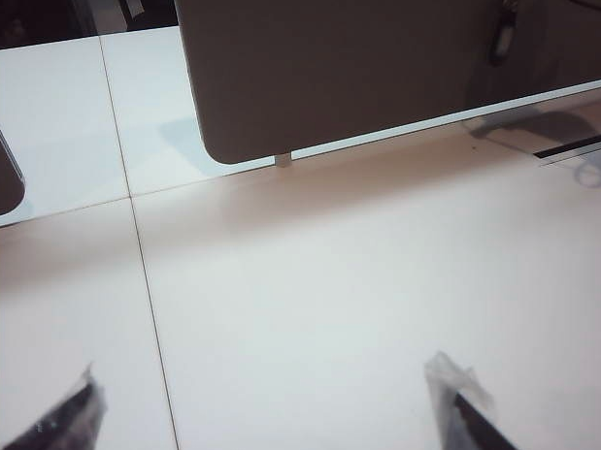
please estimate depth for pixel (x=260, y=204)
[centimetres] 53.4 centimetres.
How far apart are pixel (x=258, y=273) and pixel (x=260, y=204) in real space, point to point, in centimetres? 11.6 centimetres.
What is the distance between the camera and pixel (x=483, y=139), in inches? 25.0 inches.
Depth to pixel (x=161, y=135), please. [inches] 26.7 inches.
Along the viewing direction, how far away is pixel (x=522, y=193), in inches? 21.0 inches.
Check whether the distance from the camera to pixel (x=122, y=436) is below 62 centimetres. Yes.
